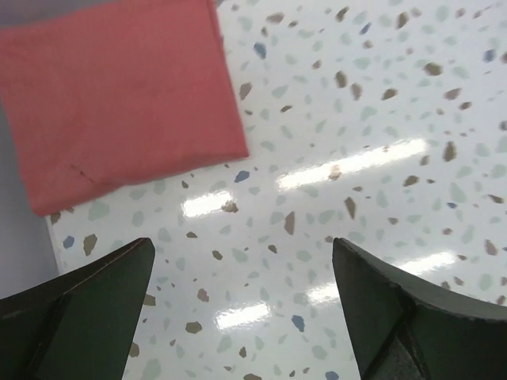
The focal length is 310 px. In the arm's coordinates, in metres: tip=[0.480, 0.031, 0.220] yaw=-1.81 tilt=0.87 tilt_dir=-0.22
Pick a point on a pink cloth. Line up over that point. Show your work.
Pink cloth: pixel (116, 94)
Spot straight below the gripper: (253, 219)
Error right in the image ≈ -0.165 m
Error up in the image ≈ 0.148 m
Image right, in the arm's axes = (cos(yaw), sin(yaw)) = (cos(-1.81), sin(-1.81)) = (-0.237, -0.972)
Image up, in the arm's axes = (-sin(yaw), cos(yaw)) = (0.972, -0.237)
Move = error right × image right + error up × image up = -0.165 × (-0.237, -0.972) + 0.148 × (0.972, -0.237) = (0.183, 0.125) m
Target = tip + move = (0.480, 0.031) + (0.183, 0.125) = (0.663, 0.156) m
Length of the move = √(0.183² + 0.125²) = 0.222 m
Lined up to begin with (within 0.02 m)? 0.222 ≥ 0.02, so no
